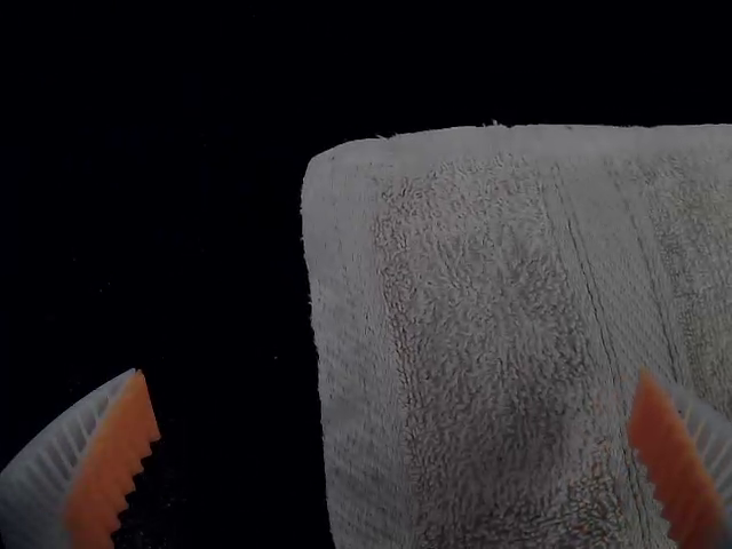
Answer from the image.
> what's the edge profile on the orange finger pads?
Serrated, sawtooth-like teeth
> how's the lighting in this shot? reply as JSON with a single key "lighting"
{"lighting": "dim"}
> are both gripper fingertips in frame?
Yes, one shows at the lower left and one at the lower right.
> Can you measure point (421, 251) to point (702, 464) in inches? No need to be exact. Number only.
3
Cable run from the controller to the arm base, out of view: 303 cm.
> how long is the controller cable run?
The controller cable run is 303 cm long.
